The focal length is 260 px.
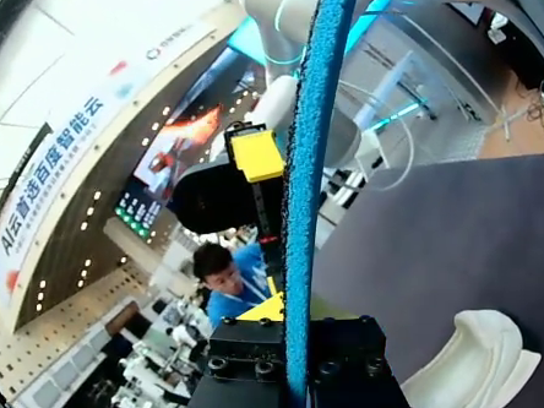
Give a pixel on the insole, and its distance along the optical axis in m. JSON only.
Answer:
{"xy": [319, 139], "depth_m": 0.054}

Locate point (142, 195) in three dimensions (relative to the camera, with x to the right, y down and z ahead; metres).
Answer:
(-3.836, -0.218, 7.006)

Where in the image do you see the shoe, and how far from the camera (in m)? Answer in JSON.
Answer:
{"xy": [472, 364], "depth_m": 0.148}

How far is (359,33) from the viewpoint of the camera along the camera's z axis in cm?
120.5

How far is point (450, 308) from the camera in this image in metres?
0.298

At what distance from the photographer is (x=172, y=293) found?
7201 millimetres

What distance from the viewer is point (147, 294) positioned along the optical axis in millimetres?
6758

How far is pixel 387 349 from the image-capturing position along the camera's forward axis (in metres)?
0.361

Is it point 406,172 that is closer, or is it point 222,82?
point 406,172

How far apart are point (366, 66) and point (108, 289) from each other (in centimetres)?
837.4

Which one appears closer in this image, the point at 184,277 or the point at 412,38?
the point at 412,38

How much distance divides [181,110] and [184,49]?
166.8 centimetres

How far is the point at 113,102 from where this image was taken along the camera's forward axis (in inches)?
223.78

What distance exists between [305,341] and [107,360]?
22.969 feet

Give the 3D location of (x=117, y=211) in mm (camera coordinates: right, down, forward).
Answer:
(-4837, 271, 7042)

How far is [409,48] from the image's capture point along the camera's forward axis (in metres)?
1.434

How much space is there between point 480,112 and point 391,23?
0.962 metres

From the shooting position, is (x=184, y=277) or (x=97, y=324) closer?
(x=97, y=324)

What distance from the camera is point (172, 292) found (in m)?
7.228
